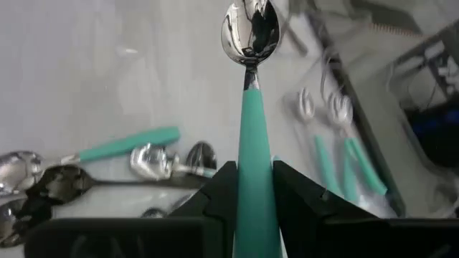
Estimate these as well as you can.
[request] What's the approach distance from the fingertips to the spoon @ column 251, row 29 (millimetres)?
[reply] 59 mm ahead.
